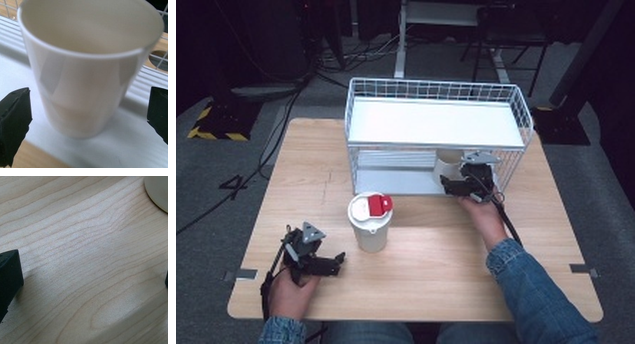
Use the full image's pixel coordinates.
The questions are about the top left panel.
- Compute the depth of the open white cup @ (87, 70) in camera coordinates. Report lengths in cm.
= 6.5
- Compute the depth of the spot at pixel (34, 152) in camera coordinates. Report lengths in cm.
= 14.2
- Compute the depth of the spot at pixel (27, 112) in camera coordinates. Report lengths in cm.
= 8.4
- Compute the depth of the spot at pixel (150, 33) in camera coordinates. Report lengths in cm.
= 8.0
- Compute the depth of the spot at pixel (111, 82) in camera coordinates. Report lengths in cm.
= 7.6
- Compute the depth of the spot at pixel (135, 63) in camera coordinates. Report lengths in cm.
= 7.1
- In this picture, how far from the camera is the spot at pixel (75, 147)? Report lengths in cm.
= 13.7
